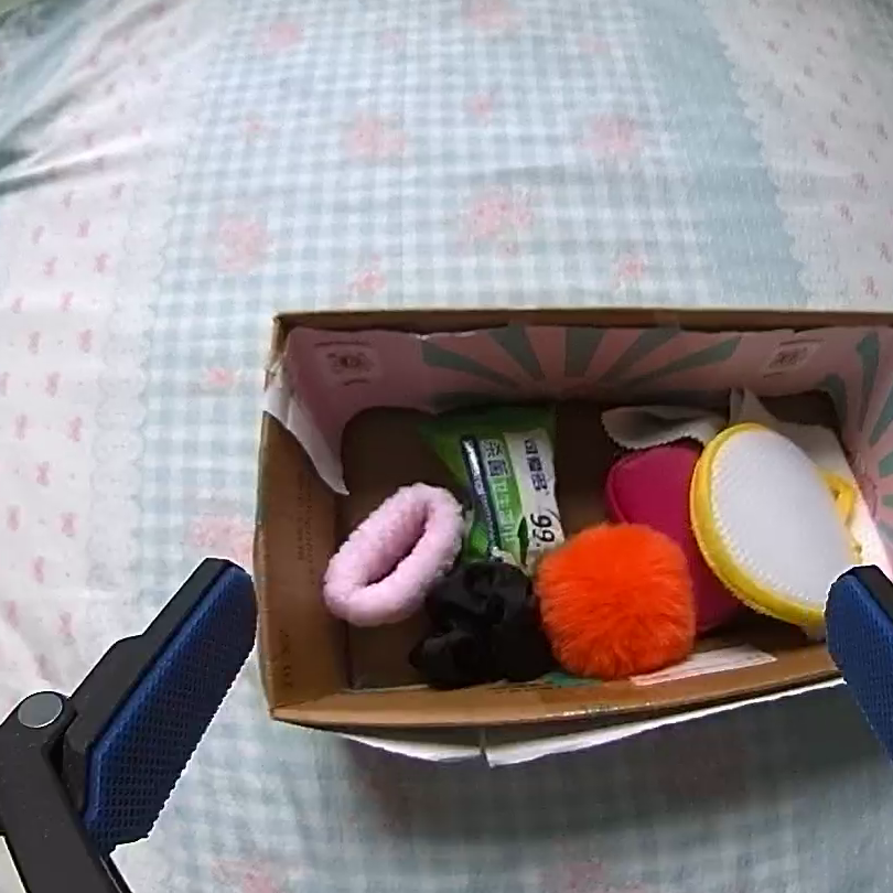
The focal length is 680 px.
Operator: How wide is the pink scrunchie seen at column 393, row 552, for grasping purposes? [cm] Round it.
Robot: 4 cm
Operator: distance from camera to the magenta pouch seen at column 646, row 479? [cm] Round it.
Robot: 33 cm
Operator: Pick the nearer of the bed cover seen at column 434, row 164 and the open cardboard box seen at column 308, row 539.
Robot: The open cardboard box
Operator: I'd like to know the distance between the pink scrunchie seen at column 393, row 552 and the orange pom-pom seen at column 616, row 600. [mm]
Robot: 105 mm
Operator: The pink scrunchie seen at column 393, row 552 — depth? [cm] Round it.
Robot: 30 cm
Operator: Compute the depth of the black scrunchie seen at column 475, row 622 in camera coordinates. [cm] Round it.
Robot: 28 cm
